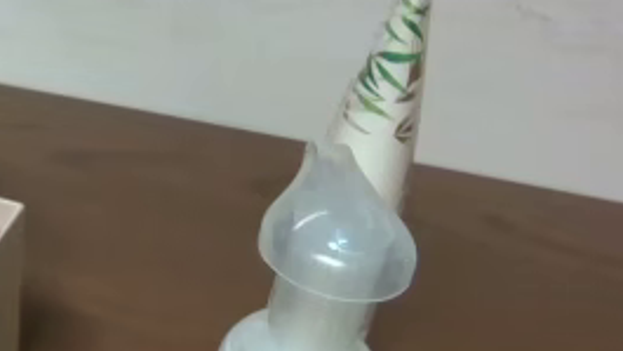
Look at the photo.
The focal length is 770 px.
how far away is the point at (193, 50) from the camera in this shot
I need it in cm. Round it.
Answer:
58
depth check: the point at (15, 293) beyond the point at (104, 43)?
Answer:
No
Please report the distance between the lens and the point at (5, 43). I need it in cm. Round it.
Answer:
58
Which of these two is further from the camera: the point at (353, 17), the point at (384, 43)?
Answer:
point at (353, 17)
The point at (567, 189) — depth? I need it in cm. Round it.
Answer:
65
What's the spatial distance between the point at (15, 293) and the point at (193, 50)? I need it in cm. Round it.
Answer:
32
